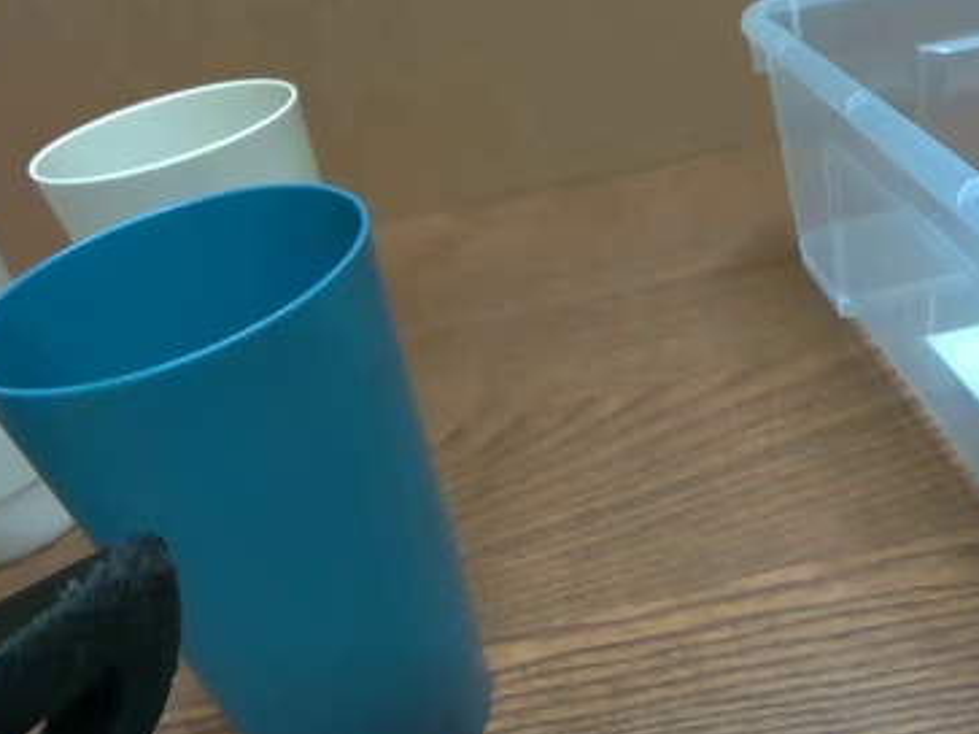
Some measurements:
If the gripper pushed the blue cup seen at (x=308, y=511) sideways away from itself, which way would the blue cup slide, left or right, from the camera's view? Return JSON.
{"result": "left"}
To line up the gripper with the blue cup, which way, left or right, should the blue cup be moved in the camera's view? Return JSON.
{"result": "right"}
